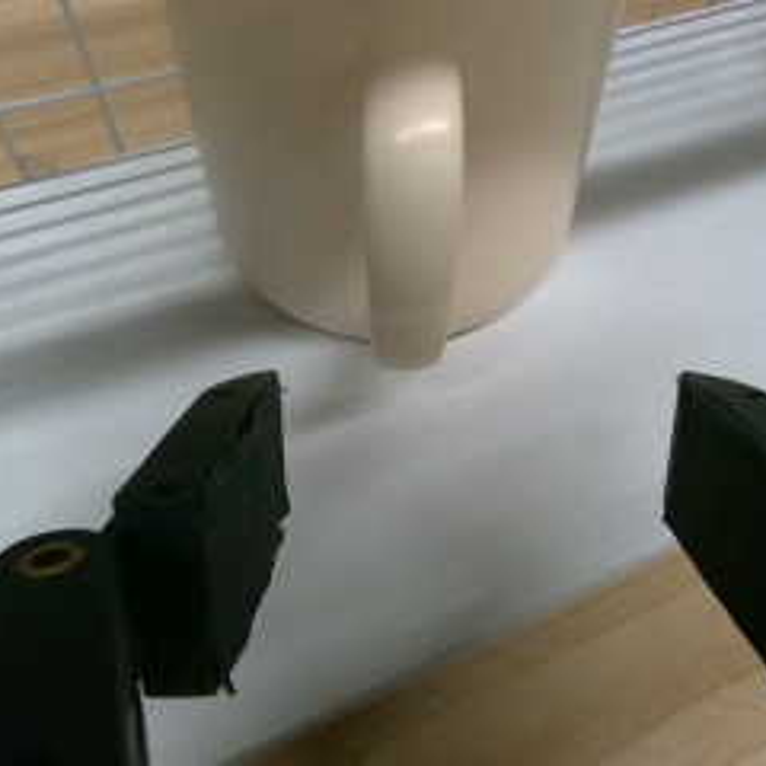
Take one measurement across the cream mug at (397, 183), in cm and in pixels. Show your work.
True span ~ 7.2 cm
Edges: (209, 183), (576, 183)
Apparent span = 576 - 209 = 367 px
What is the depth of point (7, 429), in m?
0.14
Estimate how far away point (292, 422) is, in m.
0.14
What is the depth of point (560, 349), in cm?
15.7
